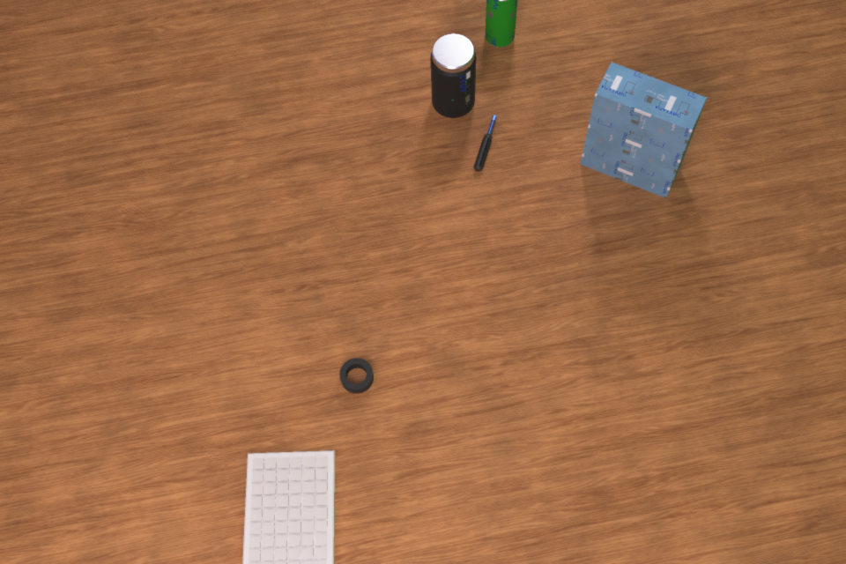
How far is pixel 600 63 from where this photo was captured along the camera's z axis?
182.2 centimetres

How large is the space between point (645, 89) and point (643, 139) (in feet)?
0.270

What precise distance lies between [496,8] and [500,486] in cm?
79.9

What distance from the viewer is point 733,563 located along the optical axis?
145.8 centimetres

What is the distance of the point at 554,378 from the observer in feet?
5.185

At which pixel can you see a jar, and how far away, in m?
(453, 76), 1.666 m

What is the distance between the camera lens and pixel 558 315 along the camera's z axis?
5.326 ft

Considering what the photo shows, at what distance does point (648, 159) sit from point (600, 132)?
8.8 cm

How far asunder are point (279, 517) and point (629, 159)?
2.564ft

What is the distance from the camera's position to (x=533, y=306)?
1.631m

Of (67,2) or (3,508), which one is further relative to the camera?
(67,2)

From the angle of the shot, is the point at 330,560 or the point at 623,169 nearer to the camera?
the point at 330,560

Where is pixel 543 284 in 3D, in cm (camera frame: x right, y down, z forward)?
(19.3, 0.4, 164.7)

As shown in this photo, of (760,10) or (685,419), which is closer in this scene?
(685,419)

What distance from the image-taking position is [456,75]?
1666 mm

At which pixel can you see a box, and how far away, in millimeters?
[640, 129], 1573 millimeters

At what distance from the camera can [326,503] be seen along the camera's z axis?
4.899 ft

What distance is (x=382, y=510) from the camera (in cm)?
150.4

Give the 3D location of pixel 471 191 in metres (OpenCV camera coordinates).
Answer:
(0.082, -0.151, 1.721)
